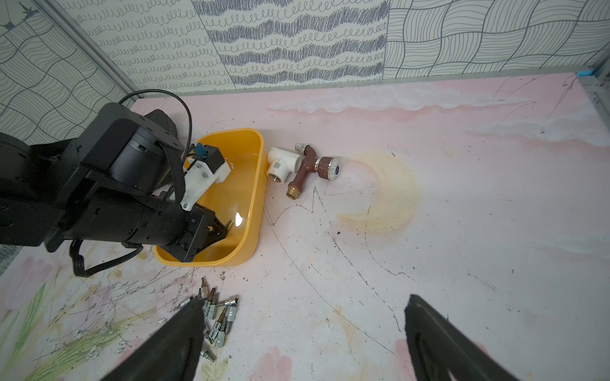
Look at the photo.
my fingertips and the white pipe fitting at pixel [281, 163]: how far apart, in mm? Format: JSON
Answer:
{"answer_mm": 316}
